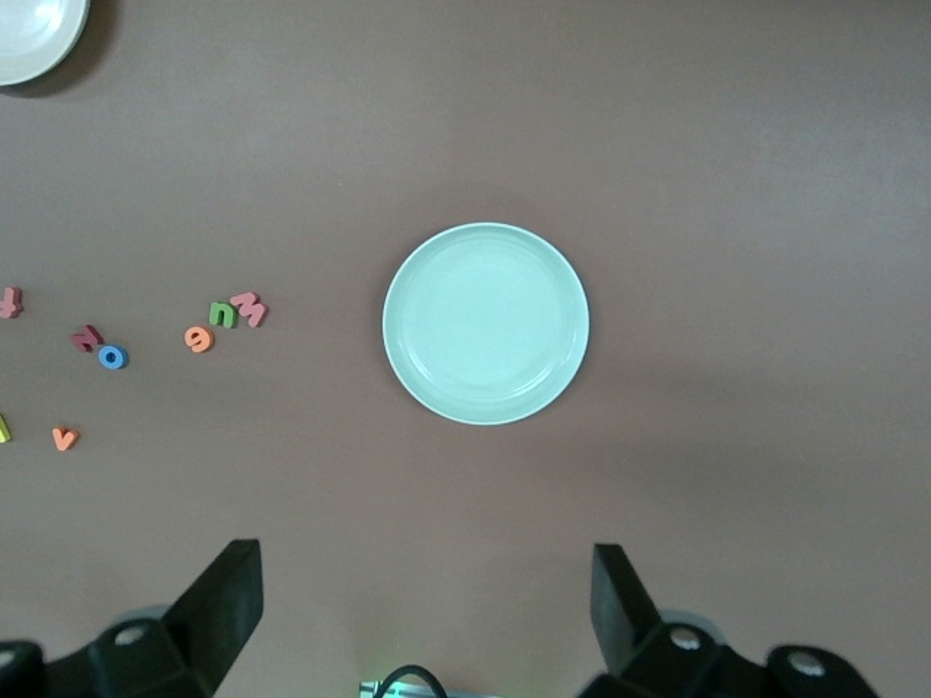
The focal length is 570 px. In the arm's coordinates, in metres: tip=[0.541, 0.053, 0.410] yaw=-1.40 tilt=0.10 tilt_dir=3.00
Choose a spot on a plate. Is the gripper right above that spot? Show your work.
Plate: at (486, 309)
Spot straight below the gripper: (467, 324)
Error right in the image ≈ 0.019 m
Error up in the image ≈ 0.015 m
Image right, in the arm's axes = (cos(yaw), sin(yaw)) = (cos(-1.40), sin(-1.40)) = (0.170, -0.985)
Image up, in the arm's axes = (-sin(yaw), cos(yaw)) = (0.985, 0.170)
Move = error right × image right + error up × image up = 0.019 × (0.170, -0.985) + 0.015 × (0.985, 0.170) = (0.018, -0.016) m
Goal = tip + move = (0.541, 0.053) + (0.018, -0.016) = (0.559, 0.037) m
Length of the move = √(0.018² + (-0.016)²) = 0.024 m
Lined up (within 0.02 m)? 0.024 ≥ 0.02, so no
